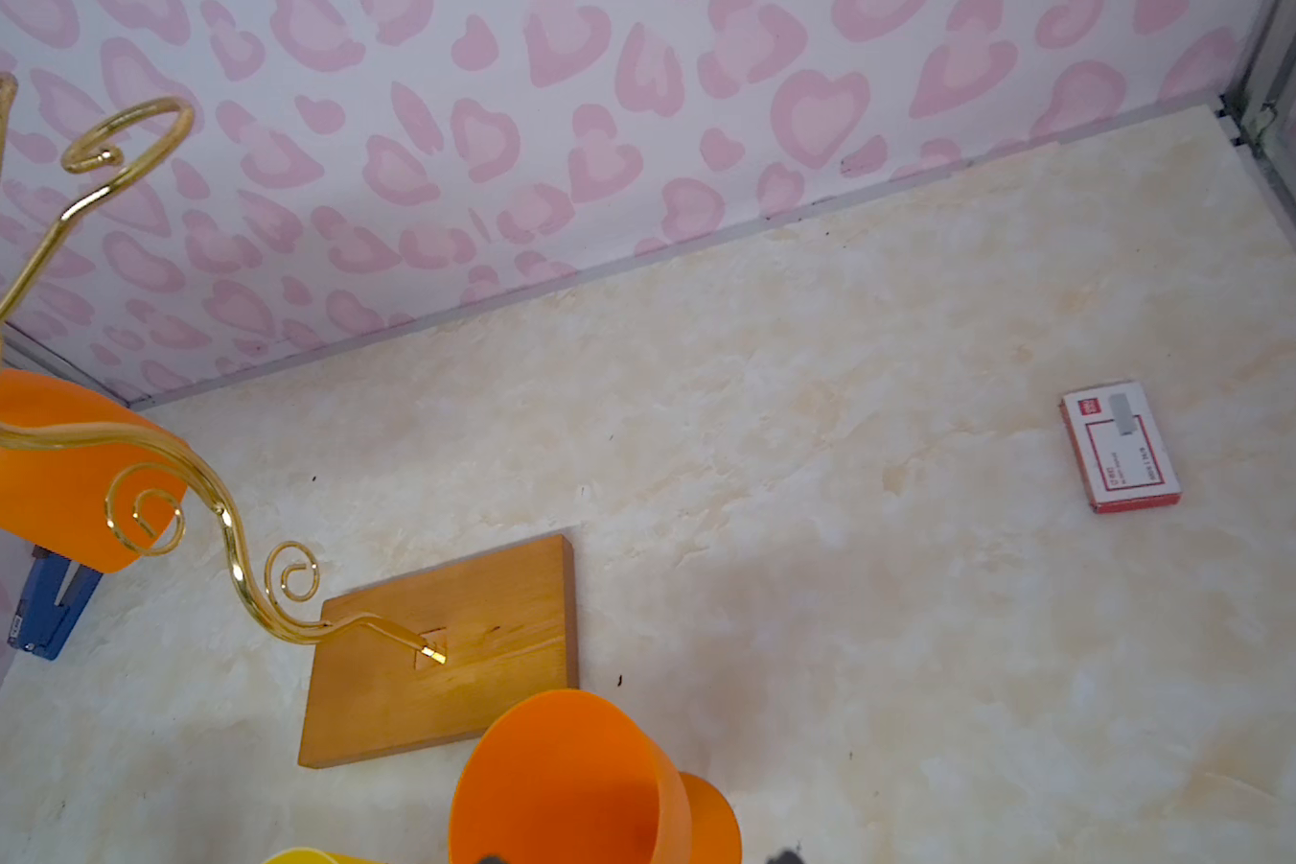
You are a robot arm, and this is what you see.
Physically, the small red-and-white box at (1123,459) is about 7 cm in length.
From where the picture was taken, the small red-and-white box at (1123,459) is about 36 cm away.
